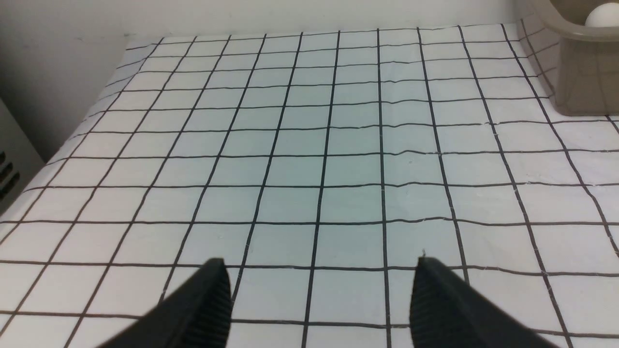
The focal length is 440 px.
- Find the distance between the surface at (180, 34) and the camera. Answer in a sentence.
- It's roughly 59.3 centimeters from the lens.
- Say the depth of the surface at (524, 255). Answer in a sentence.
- That's 27.9 centimeters.
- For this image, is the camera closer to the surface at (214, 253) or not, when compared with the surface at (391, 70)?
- Yes
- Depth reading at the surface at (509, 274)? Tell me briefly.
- Close to 26.9 centimeters.
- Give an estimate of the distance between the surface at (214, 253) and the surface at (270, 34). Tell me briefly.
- Just about 36.0 centimeters.
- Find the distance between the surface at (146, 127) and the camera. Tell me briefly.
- Close to 42.9 centimeters.
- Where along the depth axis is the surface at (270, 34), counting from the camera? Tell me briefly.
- Roughly 57.0 centimeters.
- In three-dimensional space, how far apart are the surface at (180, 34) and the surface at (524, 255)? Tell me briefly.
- About 50.6 centimeters.
